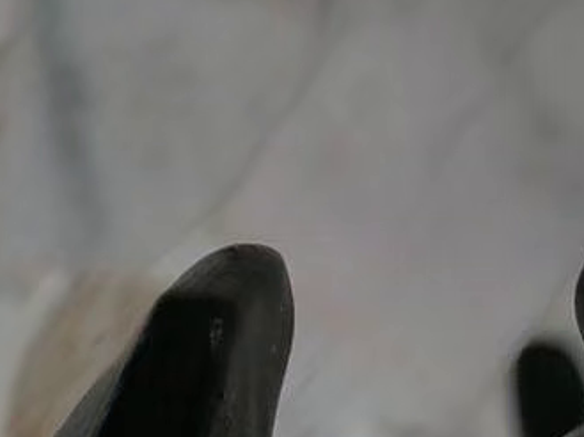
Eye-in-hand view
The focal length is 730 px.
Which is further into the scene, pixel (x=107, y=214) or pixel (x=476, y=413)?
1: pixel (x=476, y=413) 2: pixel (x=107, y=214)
2

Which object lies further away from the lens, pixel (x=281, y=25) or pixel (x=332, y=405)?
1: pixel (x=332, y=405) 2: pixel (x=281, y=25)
2

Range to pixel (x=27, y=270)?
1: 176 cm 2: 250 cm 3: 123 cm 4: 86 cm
4

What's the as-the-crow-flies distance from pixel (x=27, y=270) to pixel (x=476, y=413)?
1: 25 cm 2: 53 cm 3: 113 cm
2

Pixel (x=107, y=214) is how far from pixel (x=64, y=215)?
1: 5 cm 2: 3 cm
1

